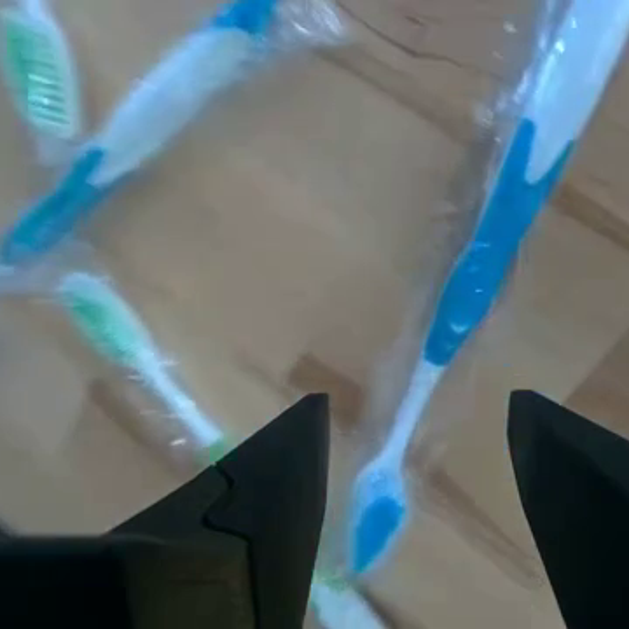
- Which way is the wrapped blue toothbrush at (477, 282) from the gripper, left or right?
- Going by the photo, right.
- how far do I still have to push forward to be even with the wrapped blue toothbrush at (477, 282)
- 1.3 inches forward.
